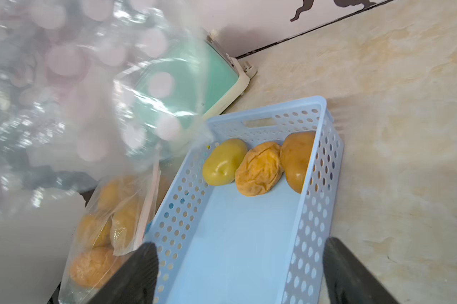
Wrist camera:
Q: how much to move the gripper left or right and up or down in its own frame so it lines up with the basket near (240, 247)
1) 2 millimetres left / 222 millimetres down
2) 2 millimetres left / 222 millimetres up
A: 1
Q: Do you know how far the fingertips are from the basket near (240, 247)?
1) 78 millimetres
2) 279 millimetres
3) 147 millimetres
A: 2
